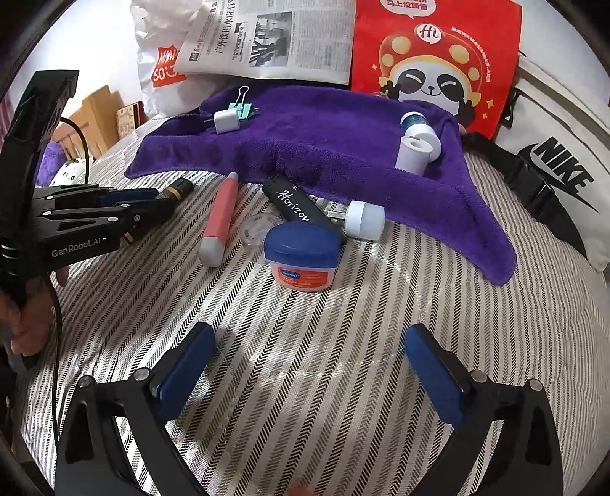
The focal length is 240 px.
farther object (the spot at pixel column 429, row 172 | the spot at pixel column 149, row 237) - the spot at pixel column 429, row 172
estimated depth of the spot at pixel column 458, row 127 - 24.1 centimeters
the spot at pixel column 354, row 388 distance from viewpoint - 9.6 centimeters
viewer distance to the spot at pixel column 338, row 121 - 26.1 centimeters
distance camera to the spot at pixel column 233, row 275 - 13.4 centimeters
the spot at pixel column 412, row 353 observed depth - 9.5 centimeters
